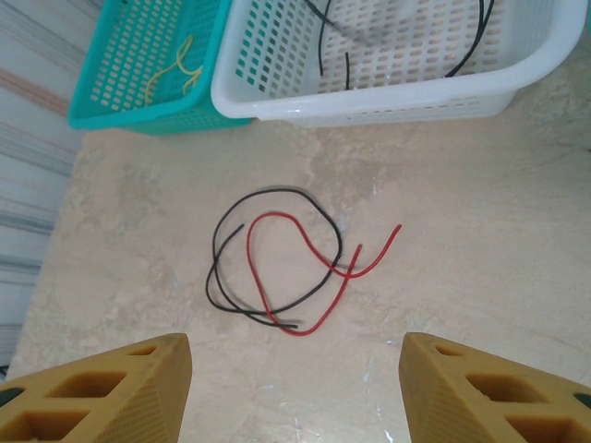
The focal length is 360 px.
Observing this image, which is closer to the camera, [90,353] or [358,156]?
[358,156]

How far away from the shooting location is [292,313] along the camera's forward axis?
1.131ft

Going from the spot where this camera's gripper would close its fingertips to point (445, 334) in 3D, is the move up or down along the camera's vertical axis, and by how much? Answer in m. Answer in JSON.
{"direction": "down", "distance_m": 0.053}

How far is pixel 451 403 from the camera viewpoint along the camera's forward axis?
0.217ft

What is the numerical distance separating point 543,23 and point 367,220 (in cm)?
18.4

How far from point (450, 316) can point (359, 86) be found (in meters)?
0.230

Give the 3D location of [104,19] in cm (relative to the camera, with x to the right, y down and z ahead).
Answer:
(-25.5, -27.0, 48.7)

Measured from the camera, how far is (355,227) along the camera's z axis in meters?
0.334

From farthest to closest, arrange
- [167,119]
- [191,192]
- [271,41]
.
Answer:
[191,192]
[167,119]
[271,41]

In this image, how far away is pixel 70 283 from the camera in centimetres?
55.2

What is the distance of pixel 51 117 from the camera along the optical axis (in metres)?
0.665

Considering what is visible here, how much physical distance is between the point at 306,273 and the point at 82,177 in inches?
18.66

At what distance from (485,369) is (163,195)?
0.473 m

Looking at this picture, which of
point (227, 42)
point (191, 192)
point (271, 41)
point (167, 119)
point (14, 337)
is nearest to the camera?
point (227, 42)

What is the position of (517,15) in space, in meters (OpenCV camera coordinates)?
(0.182, -0.166, 0.292)

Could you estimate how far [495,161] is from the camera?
0.939 ft

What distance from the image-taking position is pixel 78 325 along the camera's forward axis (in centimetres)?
51.5

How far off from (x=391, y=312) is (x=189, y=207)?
10.99 inches

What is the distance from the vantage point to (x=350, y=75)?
0.371m

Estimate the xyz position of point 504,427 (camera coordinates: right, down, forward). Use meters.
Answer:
(0.032, 0.032, 0.055)

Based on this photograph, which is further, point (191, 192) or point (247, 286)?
point (191, 192)

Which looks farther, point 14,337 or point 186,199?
point 14,337

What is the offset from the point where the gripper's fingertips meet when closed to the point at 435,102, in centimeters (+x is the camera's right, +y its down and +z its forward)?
(8.4, -10.4, 12.3)

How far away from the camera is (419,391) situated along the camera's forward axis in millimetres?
82

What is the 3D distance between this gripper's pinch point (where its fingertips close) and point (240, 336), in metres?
0.292

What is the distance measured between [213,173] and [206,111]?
10.7cm

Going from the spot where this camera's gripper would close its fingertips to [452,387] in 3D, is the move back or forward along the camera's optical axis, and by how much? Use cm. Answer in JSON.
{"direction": "back", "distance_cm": 2.8}
